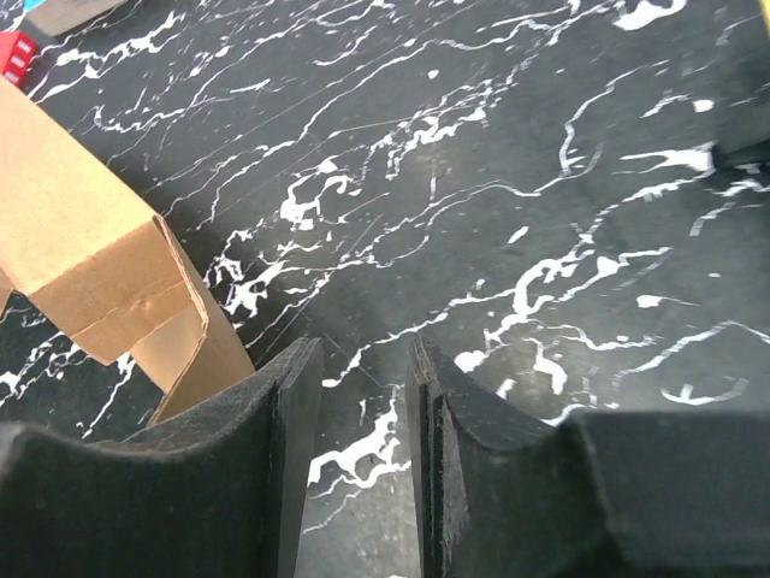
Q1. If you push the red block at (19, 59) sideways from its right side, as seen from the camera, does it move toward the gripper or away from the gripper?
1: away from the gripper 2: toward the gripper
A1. 1

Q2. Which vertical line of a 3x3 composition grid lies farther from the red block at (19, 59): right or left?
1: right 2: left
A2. 1

